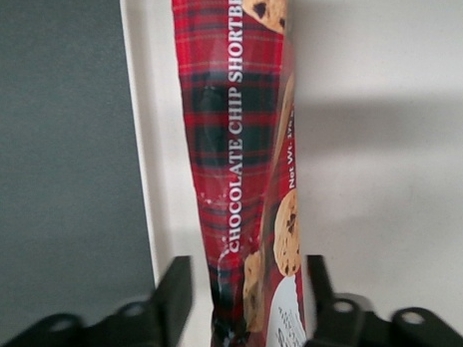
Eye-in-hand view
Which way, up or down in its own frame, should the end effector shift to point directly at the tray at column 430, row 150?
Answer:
The gripper should go up.
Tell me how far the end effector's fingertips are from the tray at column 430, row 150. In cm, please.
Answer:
Something like 10.7 centimeters.
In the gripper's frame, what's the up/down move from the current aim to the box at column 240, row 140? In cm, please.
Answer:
Around 6.3 centimeters up, I think.
